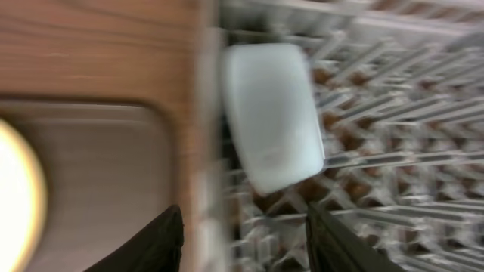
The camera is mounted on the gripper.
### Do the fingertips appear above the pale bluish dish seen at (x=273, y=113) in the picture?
No.

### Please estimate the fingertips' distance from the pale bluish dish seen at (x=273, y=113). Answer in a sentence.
Measured from the fingertips, the pale bluish dish is 9.2 centimeters away.

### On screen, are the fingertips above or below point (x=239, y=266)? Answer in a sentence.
The fingertips appear above point (x=239, y=266) in the photo.

